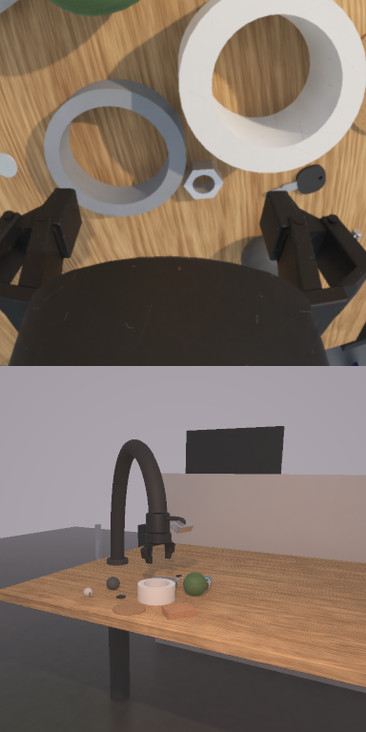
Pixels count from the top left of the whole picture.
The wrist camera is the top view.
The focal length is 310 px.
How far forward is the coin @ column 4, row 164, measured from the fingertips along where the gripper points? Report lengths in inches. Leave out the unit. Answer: 3.8
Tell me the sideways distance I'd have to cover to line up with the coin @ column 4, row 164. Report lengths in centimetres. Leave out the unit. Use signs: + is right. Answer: -14.0
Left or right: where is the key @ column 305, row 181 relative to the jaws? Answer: right
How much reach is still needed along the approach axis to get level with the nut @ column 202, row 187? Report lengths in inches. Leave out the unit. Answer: 3.6
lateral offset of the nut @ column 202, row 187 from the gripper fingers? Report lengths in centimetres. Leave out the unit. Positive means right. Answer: +2.4
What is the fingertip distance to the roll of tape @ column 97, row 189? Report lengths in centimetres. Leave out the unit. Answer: 11.7
